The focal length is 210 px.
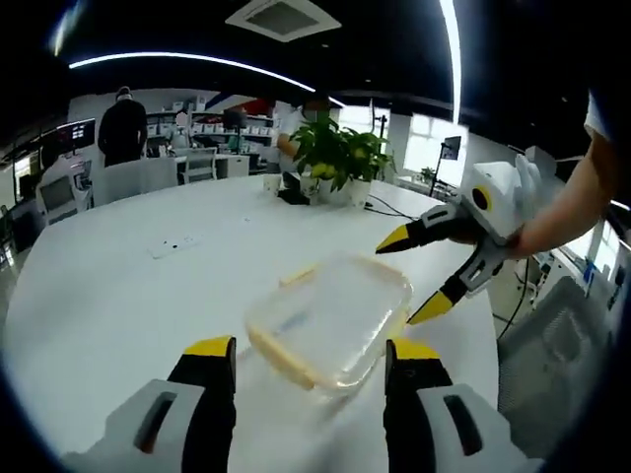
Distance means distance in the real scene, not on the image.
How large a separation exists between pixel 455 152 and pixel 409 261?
2717 mm

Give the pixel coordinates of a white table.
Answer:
[118,296]

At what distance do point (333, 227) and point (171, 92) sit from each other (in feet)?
19.157

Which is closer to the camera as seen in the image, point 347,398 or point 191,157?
point 347,398

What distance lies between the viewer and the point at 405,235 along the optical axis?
0.227 meters

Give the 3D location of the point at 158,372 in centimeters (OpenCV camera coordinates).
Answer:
(-15.4, 13.0, 13.6)

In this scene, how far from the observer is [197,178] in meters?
2.642

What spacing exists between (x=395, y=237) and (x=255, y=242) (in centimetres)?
27.9

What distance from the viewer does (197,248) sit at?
36.0cm

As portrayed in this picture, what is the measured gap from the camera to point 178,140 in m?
3.093

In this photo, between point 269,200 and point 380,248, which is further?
point 269,200

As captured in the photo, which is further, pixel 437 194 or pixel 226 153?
pixel 226 153

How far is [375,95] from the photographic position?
14.052 feet

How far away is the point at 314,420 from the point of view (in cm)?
13.4

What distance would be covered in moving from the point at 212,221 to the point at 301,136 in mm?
427

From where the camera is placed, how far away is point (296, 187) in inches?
32.04

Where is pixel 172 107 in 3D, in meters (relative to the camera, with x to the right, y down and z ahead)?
(-3.494, -3.424, 3.492)

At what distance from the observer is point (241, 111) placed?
3571mm
